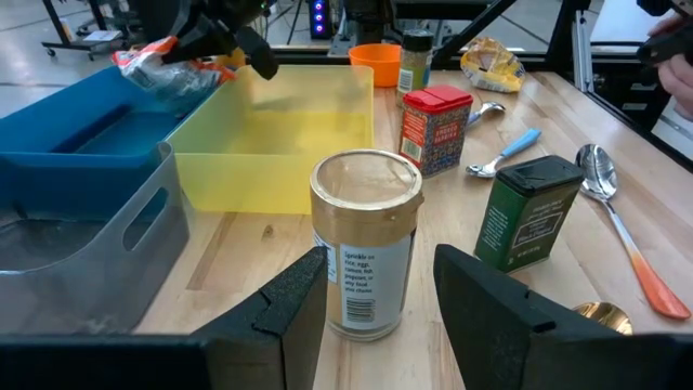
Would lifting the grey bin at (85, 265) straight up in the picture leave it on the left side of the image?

Yes.

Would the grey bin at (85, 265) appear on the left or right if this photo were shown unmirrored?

Left.

